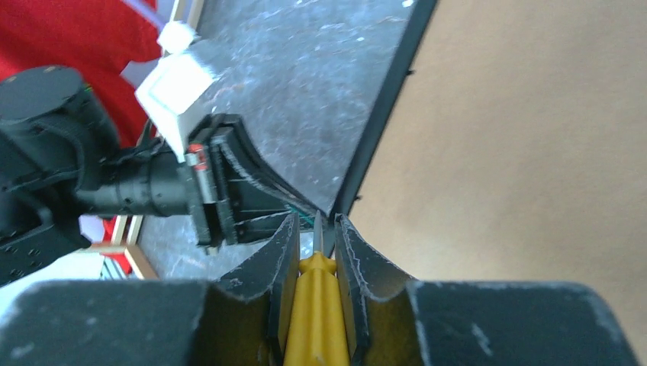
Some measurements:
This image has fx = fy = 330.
What is the depth value of the surface at (97, 79)?
About 0.457 metres.
Quick one: depth of the surface at (142, 208)?
About 0.255 metres.
How far off is the surface at (206, 151) from whoever took this picture?
About 0.222 metres.
From where this photo was taken, how far away is the surface at (77, 197)?
About 0.247 metres.
Could you estimate how far the surface at (365, 263) is from the camera?
About 0.089 metres.
What's the distance from my viewpoint to the surface at (89, 123)?
About 0.217 metres.
Quick one: depth of the surface at (504, 257)?
About 0.213 metres.
